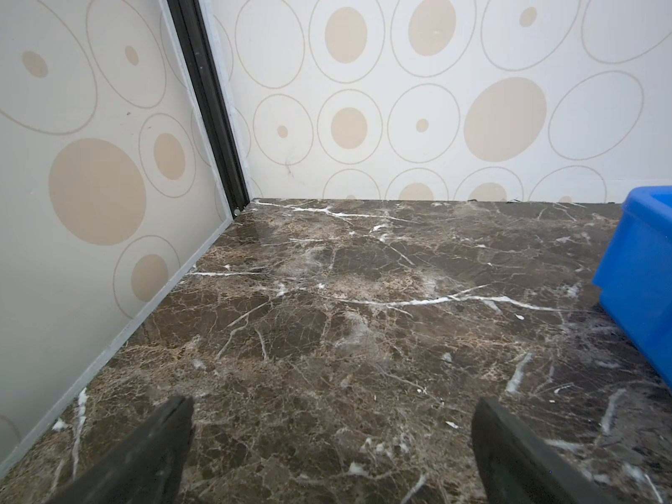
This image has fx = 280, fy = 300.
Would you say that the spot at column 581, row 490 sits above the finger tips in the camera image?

No.

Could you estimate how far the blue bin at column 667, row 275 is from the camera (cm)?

The blue bin lies at roughly 19 centimeters from the camera.

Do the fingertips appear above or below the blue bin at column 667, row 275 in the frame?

The fingertips appear below the blue bin at column 667, row 275 in the frame.

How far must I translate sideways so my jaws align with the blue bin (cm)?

Measured sideways from the fingers, the position of the blue bin is 23 centimeters right.

